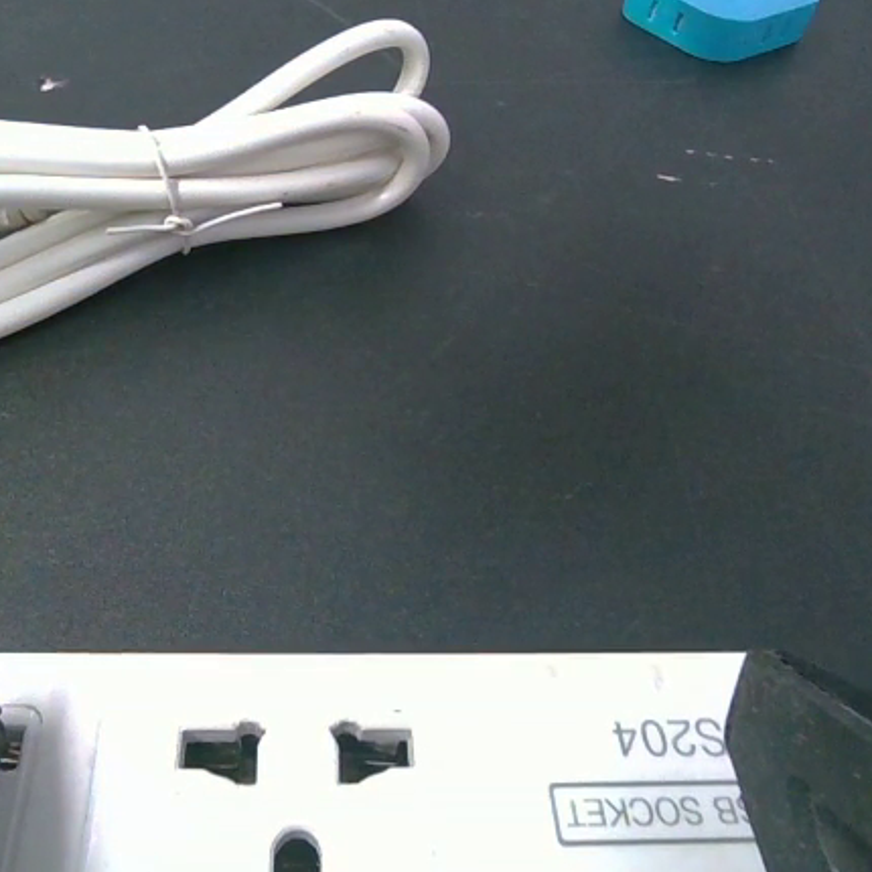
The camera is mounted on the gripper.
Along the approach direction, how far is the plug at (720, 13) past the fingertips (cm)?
25.9 centimetres.

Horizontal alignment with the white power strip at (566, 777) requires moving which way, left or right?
Right.

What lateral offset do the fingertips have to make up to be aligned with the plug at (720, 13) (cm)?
Right: 13.3 centimetres.

